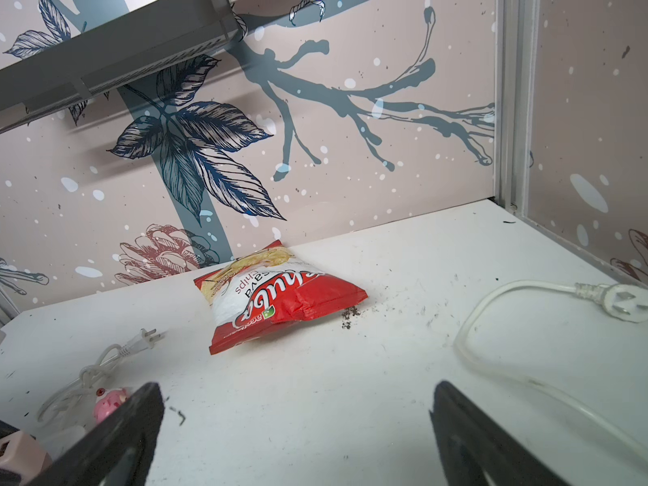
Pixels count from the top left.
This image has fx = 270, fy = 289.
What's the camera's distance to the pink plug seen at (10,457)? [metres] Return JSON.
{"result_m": 0.189}

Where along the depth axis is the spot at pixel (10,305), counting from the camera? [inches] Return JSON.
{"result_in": 25.0}

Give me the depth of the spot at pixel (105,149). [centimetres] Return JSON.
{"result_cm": 50.8}

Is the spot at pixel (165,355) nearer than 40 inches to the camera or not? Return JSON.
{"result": true}

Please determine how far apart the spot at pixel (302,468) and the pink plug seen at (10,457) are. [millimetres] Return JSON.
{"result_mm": 227}

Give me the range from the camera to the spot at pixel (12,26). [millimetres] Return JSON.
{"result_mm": 415}

